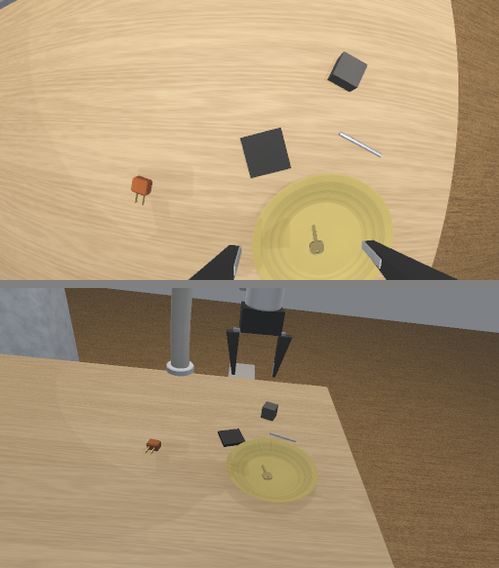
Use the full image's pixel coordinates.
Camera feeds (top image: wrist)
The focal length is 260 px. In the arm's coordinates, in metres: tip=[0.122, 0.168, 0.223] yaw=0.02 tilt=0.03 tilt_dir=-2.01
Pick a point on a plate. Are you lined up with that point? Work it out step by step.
Plate: pixel (339, 231)
Going straight down, the gripper lands at: (287, 189)
Gap right in the image ≈ 0.078 m
Gap up in the image ≈ -0.070 m
Image right, in the arm's axes = (cos(yaw), sin(yaw)) = (cos(0.02), sin(0.02)) = (1.000, 0.020)
Image up, in the arm's axes = (-sin(yaw), cos(yaw)) = (-0.020, 1.000)
Move = gap right × image right + gap up × image up = 0.078 × (1.000, 0.020) + (-0.070) × (-0.020, 1.000) = (0.079, -0.068) m
Target = tip + move = (0.122, 0.168) + (0.079, -0.068) = (0.201, 0.100) m
Length of the move = √(0.079² + (-0.068)²) = 0.104 m
Lined up (within 0.02 m)? 0.104 ≥ 0.02, so no
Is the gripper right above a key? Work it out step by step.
Key: pixel (316, 244)
Going straight down, the gripper lands at: (287, 189)
Gap right in the image ≈ 0.044 m
Gap up in the image ≈ -0.087 m
Image right, in the arm's axes = (cos(yaw), sin(yaw)) = (cos(0.02), sin(0.02)) = (1.000, 0.020)
Image up, in the arm's axes = (-sin(yaw), cos(yaw)) = (-0.020, 1.000)
Move = gap right × image right + gap up × image up = 0.044 × (1.000, 0.020) + (-0.087) × (-0.020, 1.000) = (0.046, -0.086) m
Target = tip + move = (0.122, 0.168) + (0.046, -0.086) = (0.168, 0.082) m
Length of the move = √(0.046² + (-0.086)²) = 0.098 m
Lined up (within 0.02 m)? 0.098 ≥ 0.02, so no
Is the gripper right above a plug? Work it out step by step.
Plug: pixel (141, 187)
Going straight down, the gripper lands at: (287, 189)
Gap right in the image ≈ -0.208 m
Gap up in the image ≈ 0.000 m
Image right, in the arm's axes = (cos(yaw), sin(yaw)) = (cos(0.02), sin(0.02)) = (1.000, 0.020)
Image up, in the arm's axes = (-sin(yaw), cos(yaw)) = (-0.020, 1.000)
Move = gap right × image right + gap up × image up = -0.208 × (1.000, 0.020) + 0.000 × (-0.020, 1.000) = (-0.208, -0.004) m
Target = tip + move = (0.122, 0.168) + (-0.208, -0.004) = (-0.086, 0.164) m
Length of the move = √((-0.208)² + (-0.004)²) = 0.208 m
Lined up (within 0.02 m)? 0.208 ≥ 0.02, so no
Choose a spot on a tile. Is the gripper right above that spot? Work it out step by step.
Tile: pixel (265, 152)
Going straight down, the gripper lands at: (287, 189)
Gap right in the image ≈ -0.028 m
Gap up in the image ≈ 0.047 m
Image right, in the arm's axes = (cos(yaw), sin(yaw)) = (cos(0.02), sin(0.02)) = (1.000, 0.020)
Image up, in the arm's axes = (-sin(yaw), cos(yaw)) = (-0.020, 1.000)
Move = gap right × image right + gap up × image up = -0.028 × (1.000, 0.020) + 0.047 × (-0.020, 1.000) = (-0.029, 0.046) m
Target = tip + move = (0.122, 0.168) + (-0.029, 0.046) = (0.093, 0.214) m
Length of the move = √((-0.029)² + 0.046²) = 0.054 m
Lined up (within 0.02 m)? 0.054 ≥ 0.02, so no
